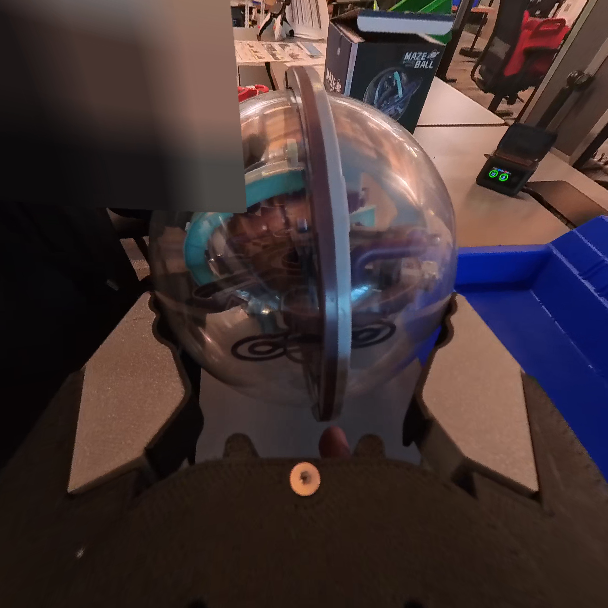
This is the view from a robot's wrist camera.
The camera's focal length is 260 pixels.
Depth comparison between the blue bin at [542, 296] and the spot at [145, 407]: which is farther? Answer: blue bin at [542, 296]
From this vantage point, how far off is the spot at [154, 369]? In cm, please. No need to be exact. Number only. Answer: 8
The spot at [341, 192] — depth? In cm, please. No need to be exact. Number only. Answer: 7
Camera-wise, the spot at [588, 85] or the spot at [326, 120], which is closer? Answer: spot at [326, 120]
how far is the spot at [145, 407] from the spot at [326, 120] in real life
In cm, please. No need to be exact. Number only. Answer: 10
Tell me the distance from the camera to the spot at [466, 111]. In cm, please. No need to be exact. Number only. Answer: 72
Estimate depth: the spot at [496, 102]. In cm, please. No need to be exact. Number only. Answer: 221
